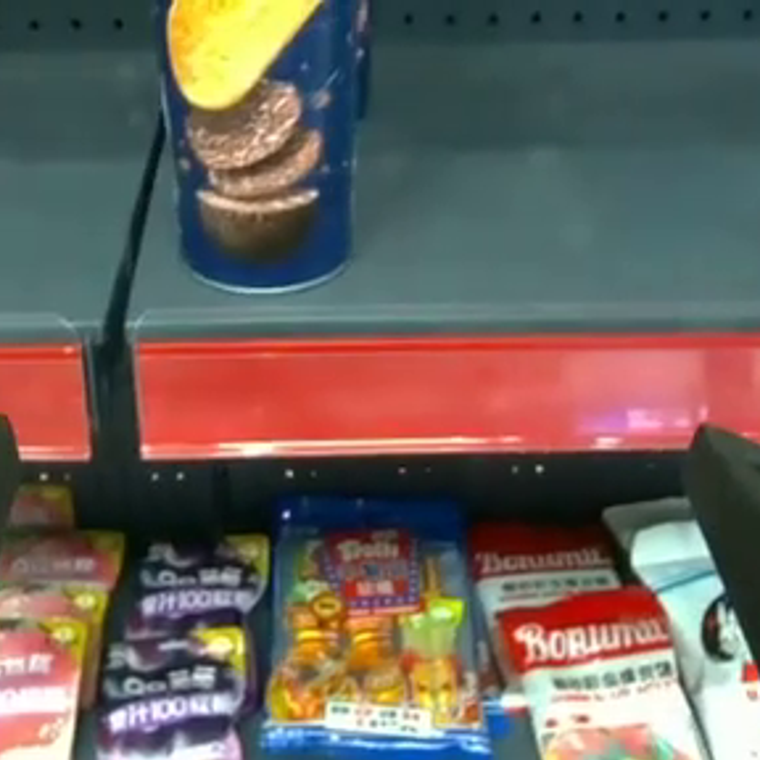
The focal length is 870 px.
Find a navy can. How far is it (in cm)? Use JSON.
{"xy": [259, 56], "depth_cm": 25.6}
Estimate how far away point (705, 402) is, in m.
0.297
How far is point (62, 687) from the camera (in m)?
0.631
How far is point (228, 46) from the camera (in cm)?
25.5
